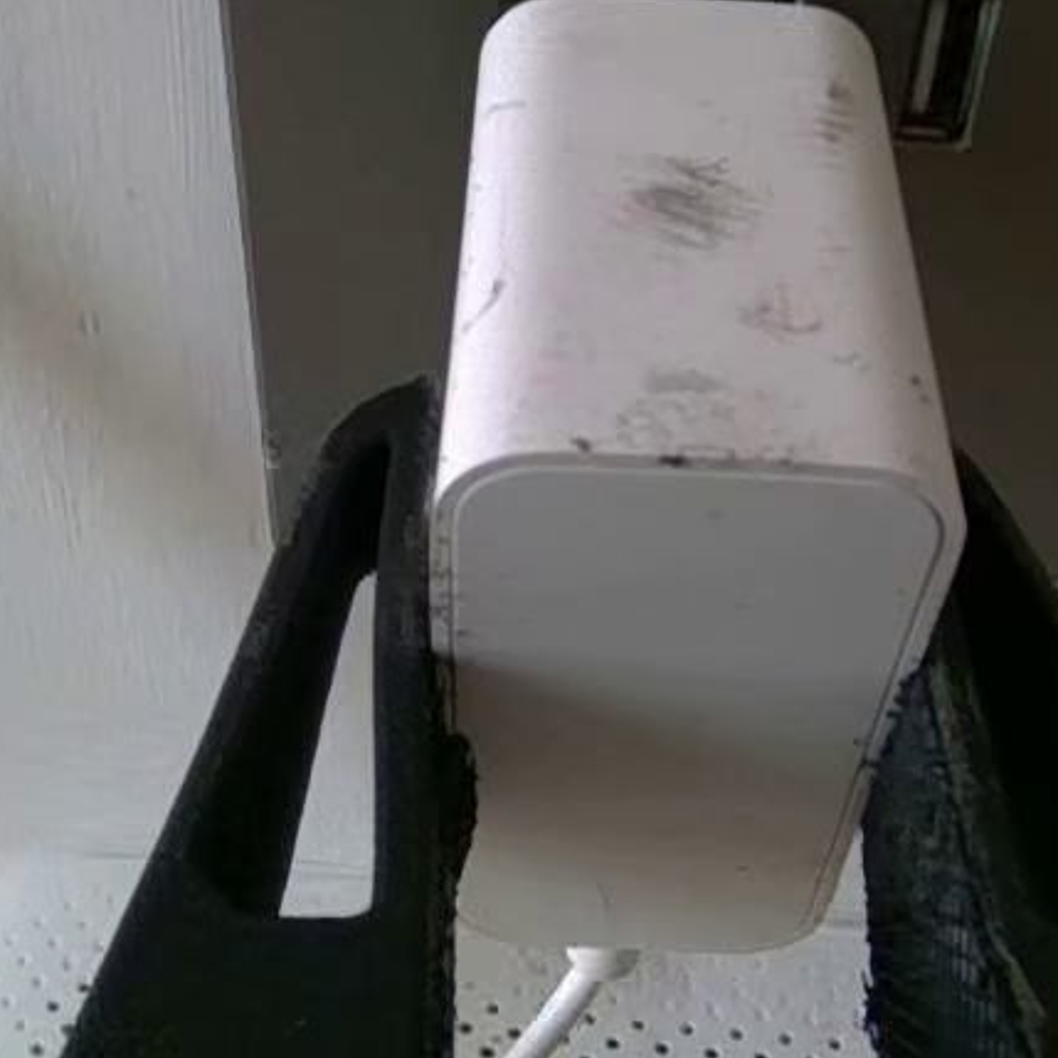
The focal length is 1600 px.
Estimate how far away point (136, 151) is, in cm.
14.5
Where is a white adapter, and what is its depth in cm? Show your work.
Location: (701, 521)
Edge pixels: (438, 466), (956, 482)
Size in pixels = sqrt((956 - 438)**2 + (482 - 466)**2) = 518 px
Real size ~ 2.8 cm
Distance = focal length * real size / size in pixels = 1600 * 2.8 / 518 = 8.6 cm
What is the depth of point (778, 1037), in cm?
19.9
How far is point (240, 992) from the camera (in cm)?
7.5
